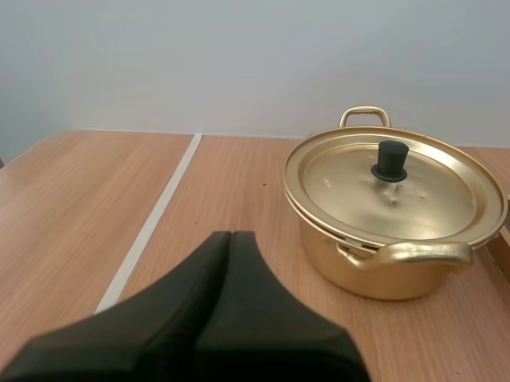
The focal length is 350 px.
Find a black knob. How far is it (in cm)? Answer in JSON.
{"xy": [391, 160], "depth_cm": 26.3}
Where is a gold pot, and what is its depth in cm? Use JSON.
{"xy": [396, 221], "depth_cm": 23.6}
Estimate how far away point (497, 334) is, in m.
0.24
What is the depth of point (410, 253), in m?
0.19
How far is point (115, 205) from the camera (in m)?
0.36
